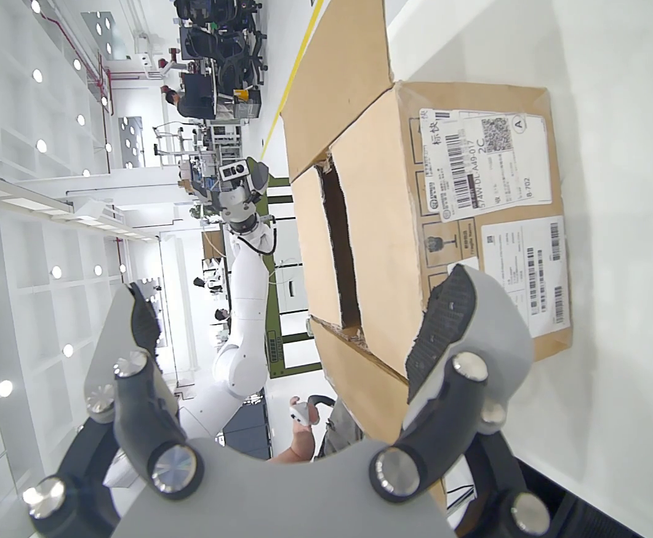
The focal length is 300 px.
depth at the spot at (241, 71) ... 12.3 feet
depth reading for the spot at (31, 213) ... 13.5 feet
the spot at (466, 321) z distance from camera ... 0.3 feet
